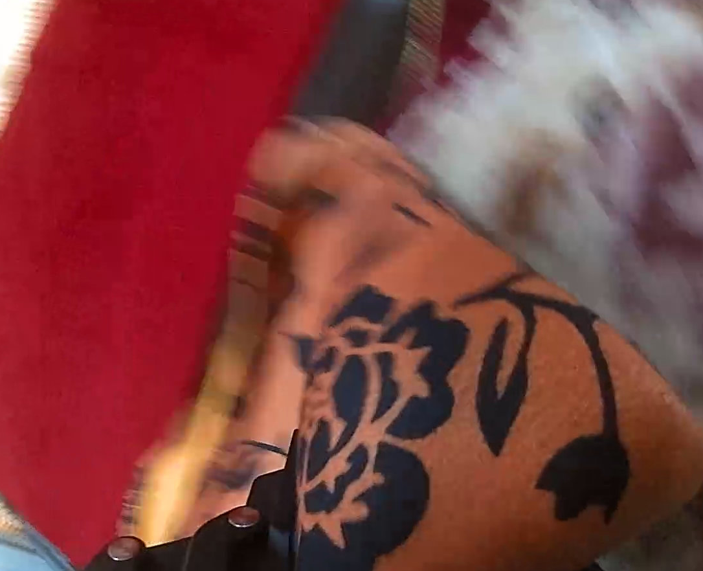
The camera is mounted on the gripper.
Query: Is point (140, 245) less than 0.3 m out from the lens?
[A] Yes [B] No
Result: B
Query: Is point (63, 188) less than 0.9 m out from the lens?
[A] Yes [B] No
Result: A
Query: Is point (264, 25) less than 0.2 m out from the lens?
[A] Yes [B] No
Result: B
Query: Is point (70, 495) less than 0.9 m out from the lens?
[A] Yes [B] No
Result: A
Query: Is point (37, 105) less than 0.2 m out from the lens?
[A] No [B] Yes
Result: A
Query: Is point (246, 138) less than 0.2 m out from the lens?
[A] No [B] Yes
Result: A
